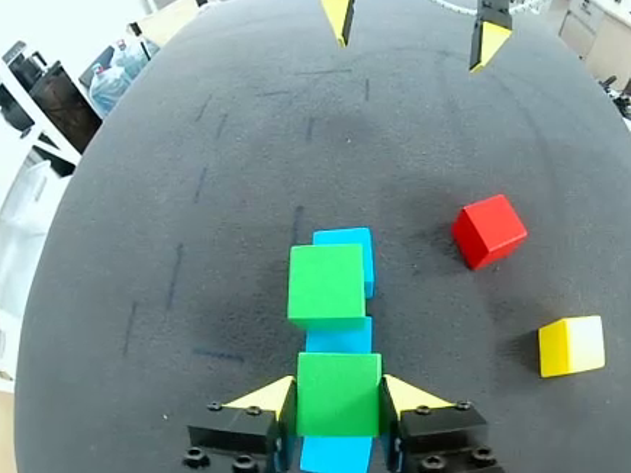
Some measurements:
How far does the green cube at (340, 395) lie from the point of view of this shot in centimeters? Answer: 9.2
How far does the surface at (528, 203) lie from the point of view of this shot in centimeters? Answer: 18.3
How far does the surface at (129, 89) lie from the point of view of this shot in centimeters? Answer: 35.6
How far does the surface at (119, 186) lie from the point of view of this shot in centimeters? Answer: 25.3
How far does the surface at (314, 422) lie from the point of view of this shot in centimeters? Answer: 9.0
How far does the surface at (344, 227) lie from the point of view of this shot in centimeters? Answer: 19.4
